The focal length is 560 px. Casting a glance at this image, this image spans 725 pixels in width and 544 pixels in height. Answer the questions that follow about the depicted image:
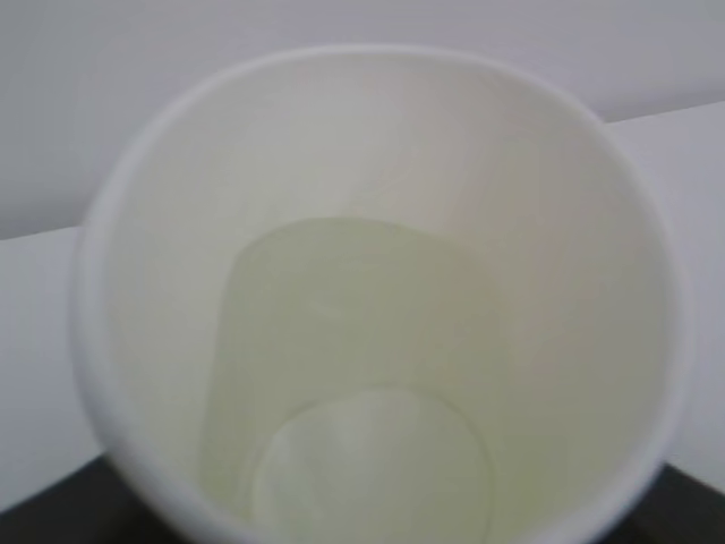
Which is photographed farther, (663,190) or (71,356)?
(663,190)

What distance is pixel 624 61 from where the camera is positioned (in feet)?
1.152

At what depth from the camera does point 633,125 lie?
1.211 feet

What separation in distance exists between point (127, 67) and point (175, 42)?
2.4 cm

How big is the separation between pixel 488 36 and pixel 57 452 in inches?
10.76

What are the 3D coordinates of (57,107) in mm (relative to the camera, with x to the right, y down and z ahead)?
(-135, -65, 248)

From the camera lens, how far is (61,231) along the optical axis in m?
0.270

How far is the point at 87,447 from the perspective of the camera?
0.616 ft

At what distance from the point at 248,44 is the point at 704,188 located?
258mm

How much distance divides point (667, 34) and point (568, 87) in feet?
0.224

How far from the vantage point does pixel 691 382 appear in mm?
212

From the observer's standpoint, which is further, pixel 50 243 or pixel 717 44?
pixel 717 44

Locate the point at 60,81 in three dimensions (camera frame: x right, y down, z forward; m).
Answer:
(-0.129, -0.074, 0.241)

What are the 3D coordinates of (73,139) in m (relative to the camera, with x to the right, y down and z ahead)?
(-0.134, -0.053, 0.261)

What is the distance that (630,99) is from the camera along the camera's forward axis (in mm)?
377

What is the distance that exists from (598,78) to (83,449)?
0.342 m

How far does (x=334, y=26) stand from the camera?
26.6cm

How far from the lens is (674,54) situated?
36.3 centimetres

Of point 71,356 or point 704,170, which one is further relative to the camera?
point 704,170

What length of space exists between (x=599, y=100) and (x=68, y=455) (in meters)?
0.353

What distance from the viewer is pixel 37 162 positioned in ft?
0.860
